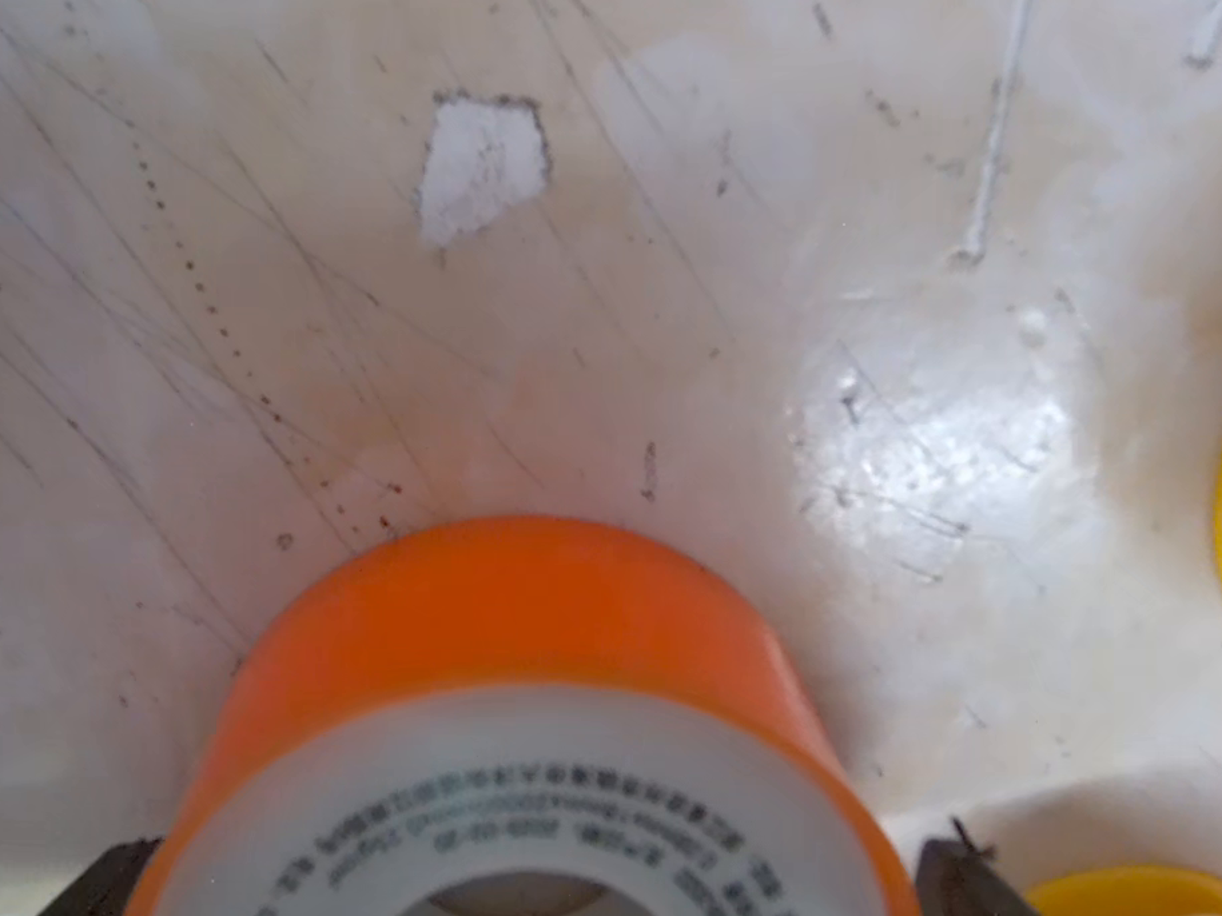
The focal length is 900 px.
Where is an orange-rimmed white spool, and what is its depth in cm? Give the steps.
Location: (581, 811)
Opposite edges: (147, 871), (904, 871)
Apparent span = 904 - 147 = 757 px
Real span ~ 6.1 cm
Distance = focal length * real span / apparent span = 900 * 6.1 / 757 = 7.3 cm
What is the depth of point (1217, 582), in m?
0.10
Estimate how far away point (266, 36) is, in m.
0.07
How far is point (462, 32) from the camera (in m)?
0.07
